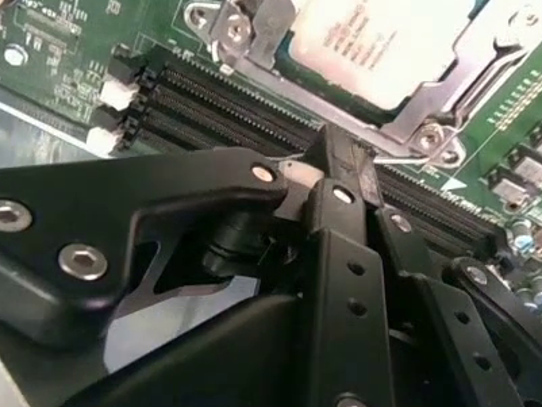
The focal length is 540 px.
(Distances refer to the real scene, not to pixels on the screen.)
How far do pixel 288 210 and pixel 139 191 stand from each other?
0.037 m

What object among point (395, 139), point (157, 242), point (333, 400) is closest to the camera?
point (333, 400)

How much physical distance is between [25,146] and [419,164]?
138mm

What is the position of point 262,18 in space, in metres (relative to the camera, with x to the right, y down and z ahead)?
(-0.002, -0.054, 0.155)

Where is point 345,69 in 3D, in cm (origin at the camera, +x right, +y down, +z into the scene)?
(2.2, -4.0, 15.9)

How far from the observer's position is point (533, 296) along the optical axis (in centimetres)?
20.7

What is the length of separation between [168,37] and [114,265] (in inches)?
4.56

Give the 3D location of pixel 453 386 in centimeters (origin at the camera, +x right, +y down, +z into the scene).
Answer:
(2.8, 2.8, 8.0)

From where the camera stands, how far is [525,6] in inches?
5.49

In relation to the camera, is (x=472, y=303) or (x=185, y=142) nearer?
(x=472, y=303)

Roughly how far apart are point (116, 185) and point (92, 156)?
4.64 inches

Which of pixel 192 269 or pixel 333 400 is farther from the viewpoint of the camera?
pixel 192 269

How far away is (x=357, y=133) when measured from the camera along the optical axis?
181 mm

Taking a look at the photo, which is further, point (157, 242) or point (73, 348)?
point (157, 242)

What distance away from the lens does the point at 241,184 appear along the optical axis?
0.108m

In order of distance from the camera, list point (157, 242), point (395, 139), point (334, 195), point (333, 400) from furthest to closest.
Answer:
point (395, 139), point (334, 195), point (157, 242), point (333, 400)

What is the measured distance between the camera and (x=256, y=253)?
4.54 inches

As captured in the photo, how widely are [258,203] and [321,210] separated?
0.014 meters

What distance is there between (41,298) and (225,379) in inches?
1.01

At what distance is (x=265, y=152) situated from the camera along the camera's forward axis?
7.55 inches

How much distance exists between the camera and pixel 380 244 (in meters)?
0.120

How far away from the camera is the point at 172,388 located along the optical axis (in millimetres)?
68

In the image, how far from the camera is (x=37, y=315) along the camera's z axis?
0.070m
